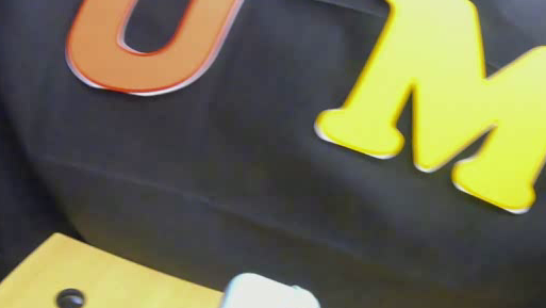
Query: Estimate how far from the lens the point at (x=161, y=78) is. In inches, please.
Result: 17.6 in
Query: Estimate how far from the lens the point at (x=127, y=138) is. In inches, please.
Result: 18.9 in
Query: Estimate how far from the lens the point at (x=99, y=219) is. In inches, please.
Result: 21.3 in
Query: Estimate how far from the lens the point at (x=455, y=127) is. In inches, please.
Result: 15.3 in
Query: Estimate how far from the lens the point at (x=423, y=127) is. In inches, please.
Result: 15.6 in
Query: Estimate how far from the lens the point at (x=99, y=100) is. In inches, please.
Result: 18.4 in
